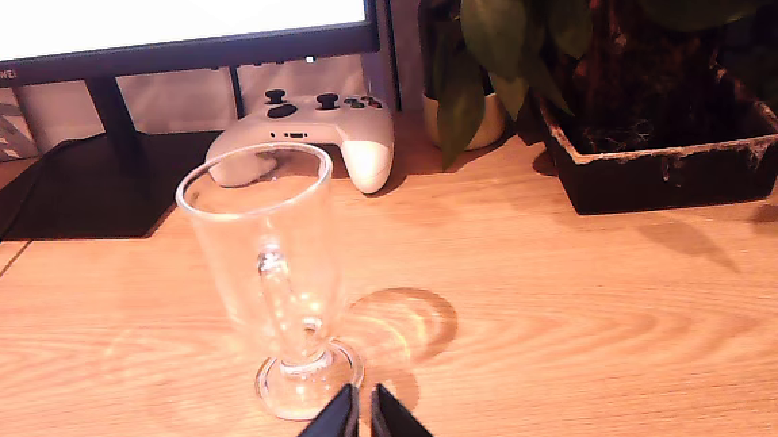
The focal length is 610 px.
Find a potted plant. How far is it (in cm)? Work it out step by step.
Pixel: (602, 27)
Opposite edges: (432, 79), (731, 79)
Apparent size = 731 − 432 = 299 px
Real size ≈ 20.2 cm
Depth = focal length × real size ÷ apparent size = 610 × 20.2 ÷ 299 = 41.2 cm
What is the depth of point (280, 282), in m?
0.23
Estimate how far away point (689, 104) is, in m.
0.43
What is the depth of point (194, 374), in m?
0.33
